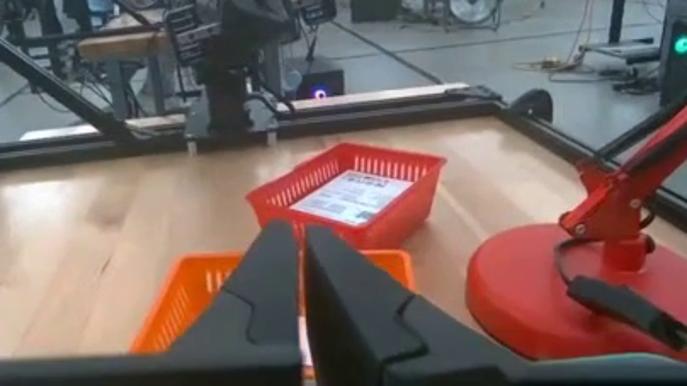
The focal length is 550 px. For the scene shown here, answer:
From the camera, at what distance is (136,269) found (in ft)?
1.532

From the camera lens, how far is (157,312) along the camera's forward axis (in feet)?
1.057

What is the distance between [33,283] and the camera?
17.67 inches

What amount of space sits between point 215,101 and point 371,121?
221 millimetres

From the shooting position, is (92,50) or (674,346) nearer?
(674,346)

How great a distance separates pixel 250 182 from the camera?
0.633 meters

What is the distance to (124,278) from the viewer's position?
0.456 m

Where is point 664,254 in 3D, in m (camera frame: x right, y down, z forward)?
(0.219, 0.042, 0.420)

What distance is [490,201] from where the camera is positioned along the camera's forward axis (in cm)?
57.1

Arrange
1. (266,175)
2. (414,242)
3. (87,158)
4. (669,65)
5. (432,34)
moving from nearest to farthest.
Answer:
(414,242) < (266,175) < (87,158) < (669,65) < (432,34)

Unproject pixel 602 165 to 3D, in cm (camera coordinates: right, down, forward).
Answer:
(16.6, -1.8, 38.6)

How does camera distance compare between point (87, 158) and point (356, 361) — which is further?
point (87, 158)

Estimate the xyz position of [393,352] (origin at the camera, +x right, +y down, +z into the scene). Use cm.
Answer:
(0.5, 1.8, 6.5)

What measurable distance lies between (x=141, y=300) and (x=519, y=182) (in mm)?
396

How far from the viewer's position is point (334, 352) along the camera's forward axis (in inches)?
3.41

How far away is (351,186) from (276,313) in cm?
46.1

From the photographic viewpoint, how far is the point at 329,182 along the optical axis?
0.537 m

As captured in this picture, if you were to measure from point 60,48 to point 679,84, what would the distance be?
11.293ft

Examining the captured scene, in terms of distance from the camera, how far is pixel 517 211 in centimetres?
55.0

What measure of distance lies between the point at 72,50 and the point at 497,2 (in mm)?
4041

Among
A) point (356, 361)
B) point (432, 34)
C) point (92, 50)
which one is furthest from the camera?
point (432, 34)

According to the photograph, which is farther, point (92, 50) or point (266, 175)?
point (92, 50)

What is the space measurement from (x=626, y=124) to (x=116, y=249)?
327.4 cm
